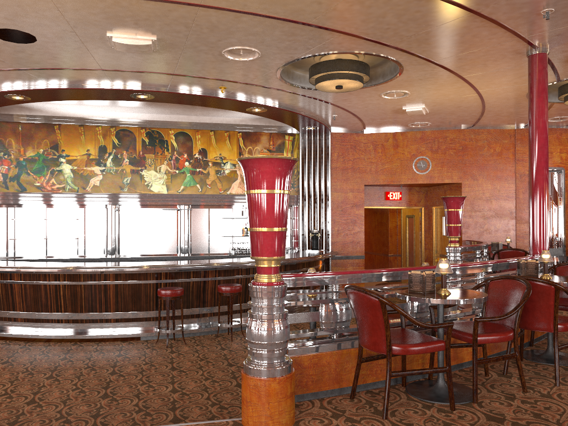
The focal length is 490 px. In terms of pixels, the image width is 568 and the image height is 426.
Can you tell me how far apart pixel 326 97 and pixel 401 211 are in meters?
5.36

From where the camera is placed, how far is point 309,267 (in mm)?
8908

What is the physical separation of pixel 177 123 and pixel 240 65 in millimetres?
4083

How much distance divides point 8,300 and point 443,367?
6.27 m

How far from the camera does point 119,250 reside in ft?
32.4

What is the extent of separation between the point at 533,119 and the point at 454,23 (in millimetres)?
1586

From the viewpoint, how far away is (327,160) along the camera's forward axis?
1041cm

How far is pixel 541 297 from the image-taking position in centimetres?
374

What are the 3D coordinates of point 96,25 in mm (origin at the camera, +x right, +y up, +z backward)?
(-1865, 1939, -4900)

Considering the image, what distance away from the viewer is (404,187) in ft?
37.1

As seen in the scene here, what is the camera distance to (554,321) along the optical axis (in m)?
3.74

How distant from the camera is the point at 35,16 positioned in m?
4.69

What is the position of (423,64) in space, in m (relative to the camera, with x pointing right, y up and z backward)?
(1.75, 1.94, -6.15)

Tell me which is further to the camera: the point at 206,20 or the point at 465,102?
the point at 465,102

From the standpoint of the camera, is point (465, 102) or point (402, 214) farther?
point (402, 214)

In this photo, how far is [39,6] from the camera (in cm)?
447

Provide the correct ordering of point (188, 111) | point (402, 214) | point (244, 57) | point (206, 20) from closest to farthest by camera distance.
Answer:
point (206, 20) < point (244, 57) < point (188, 111) < point (402, 214)

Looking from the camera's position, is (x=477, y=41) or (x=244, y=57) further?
(x=244, y=57)

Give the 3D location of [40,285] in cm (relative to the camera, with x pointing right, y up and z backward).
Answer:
(-341, -92, -689)

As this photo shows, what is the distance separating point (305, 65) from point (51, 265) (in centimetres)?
447

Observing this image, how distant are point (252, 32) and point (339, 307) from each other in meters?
3.08

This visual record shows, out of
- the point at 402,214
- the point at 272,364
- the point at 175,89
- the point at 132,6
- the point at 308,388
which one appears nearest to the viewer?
the point at 272,364

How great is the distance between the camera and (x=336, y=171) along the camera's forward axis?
1045 cm
